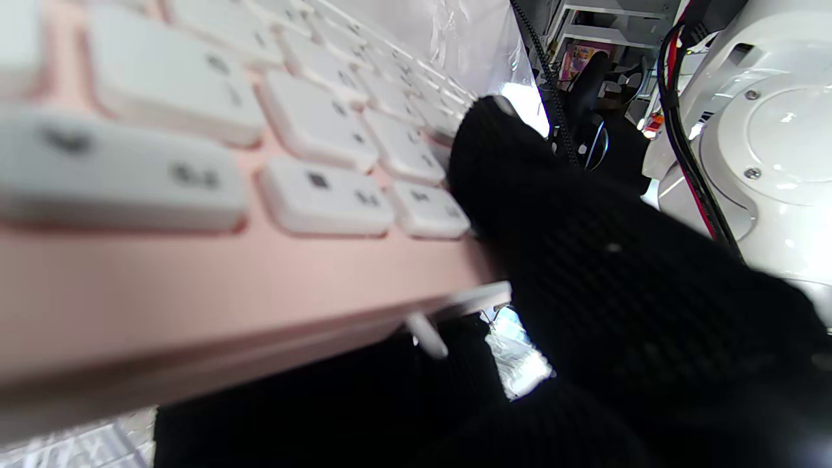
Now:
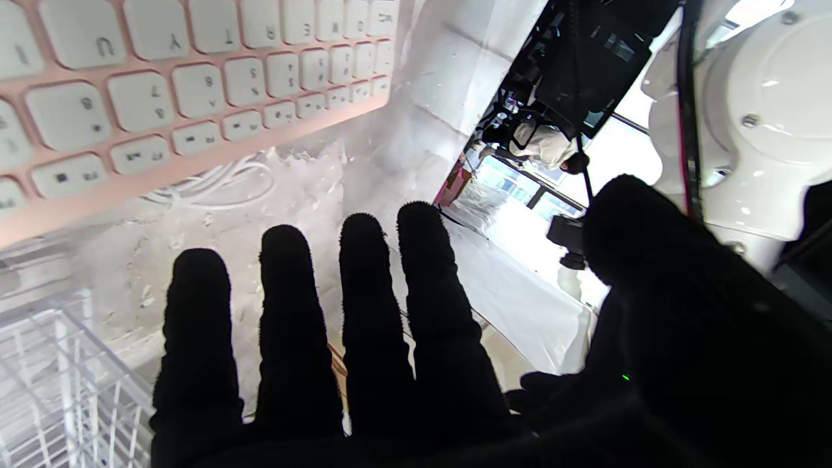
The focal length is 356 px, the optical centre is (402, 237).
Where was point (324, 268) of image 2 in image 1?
hidden
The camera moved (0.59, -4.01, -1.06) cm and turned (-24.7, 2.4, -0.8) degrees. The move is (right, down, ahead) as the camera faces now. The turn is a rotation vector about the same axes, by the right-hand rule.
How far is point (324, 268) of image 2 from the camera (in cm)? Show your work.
In image 1: hidden, so can't triangulate
Estimated depth ~ 36.4 cm
